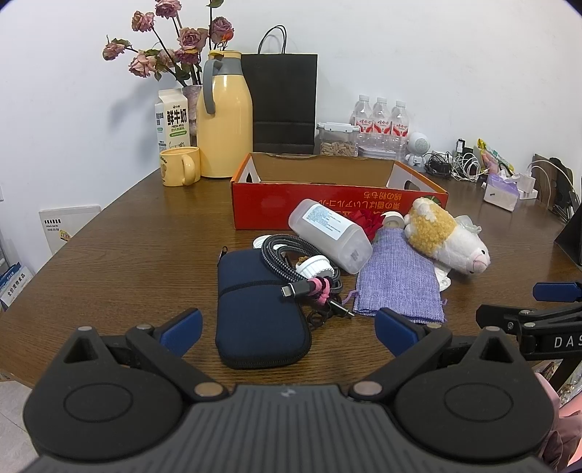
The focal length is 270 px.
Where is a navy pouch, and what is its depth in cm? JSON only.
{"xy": [261, 327], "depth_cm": 19.4}
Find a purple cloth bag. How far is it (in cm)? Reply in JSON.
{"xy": [397, 279], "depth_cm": 26.4}
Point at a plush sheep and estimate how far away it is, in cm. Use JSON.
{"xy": [431, 230], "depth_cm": 27.9}
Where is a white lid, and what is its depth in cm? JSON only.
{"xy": [318, 265], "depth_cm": 25.1}
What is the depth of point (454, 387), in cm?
5.2
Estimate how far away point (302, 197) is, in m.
0.360
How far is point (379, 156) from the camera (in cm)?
72.3
